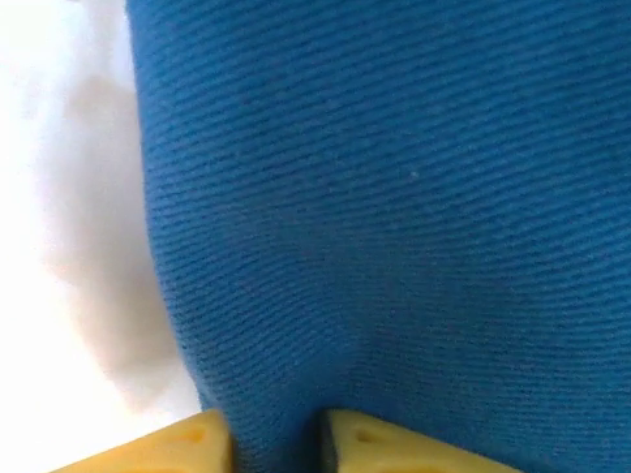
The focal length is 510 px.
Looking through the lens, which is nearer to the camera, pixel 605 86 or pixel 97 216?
pixel 605 86

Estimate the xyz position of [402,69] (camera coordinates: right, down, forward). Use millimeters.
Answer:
(11, -21, 66)

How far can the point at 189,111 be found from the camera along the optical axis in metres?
0.07

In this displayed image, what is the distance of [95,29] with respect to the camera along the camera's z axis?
8.0 centimetres

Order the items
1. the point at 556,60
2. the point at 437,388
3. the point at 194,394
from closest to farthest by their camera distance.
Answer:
the point at 556,60, the point at 437,388, the point at 194,394

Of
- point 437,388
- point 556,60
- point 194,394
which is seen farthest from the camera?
point 194,394

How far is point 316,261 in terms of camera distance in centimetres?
7.8

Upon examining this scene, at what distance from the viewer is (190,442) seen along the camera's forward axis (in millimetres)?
76

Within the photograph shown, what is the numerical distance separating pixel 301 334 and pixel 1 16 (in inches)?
2.62

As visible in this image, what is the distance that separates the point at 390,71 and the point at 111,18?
0.153 feet

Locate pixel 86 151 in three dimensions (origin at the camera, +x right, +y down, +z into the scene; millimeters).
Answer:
(-39, -14, 85)

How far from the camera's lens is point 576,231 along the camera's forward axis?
0.240ft

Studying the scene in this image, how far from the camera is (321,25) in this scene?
64 millimetres

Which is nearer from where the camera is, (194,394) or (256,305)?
(256,305)

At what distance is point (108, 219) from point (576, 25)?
7.7 centimetres

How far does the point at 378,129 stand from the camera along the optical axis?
0.224 ft

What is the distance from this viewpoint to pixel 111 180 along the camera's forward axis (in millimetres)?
88

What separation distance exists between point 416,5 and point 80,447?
0.10m

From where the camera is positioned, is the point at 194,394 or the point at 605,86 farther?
the point at 194,394

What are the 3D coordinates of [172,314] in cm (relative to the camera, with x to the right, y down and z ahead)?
(-2.2, 1.2, 7.9)

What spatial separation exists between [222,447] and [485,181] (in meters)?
0.05

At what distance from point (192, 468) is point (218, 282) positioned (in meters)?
0.03

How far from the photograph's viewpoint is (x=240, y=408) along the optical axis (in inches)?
3.07
